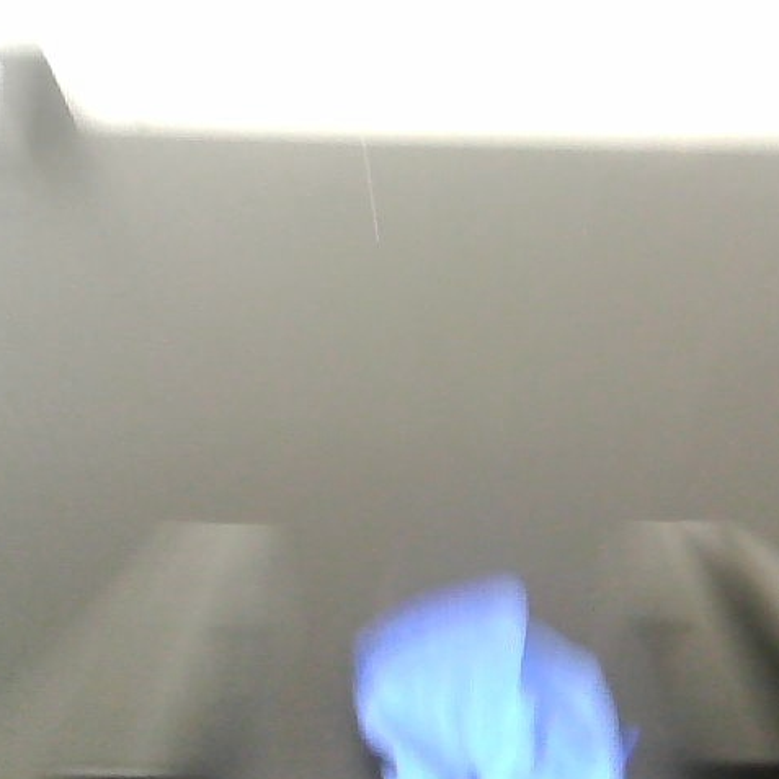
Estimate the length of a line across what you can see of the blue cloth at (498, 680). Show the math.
Physical span ≈ 10.8 cm
Opposite edges: (356, 680), (603, 680)
Span in pixels = 603 - 356 = 247 px
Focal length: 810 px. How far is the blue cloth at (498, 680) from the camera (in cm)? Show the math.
Depth = focal length * physical span / span in pixels = 810 * 10.8 / 247 = 35.4 cm
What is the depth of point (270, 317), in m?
0.54
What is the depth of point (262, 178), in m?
0.66
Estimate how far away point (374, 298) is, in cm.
55.5
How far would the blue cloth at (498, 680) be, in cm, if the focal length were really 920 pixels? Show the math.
Depth = focal length * physical span / span in pixels = 920 * 10.8 / 247 = 40.2 cm
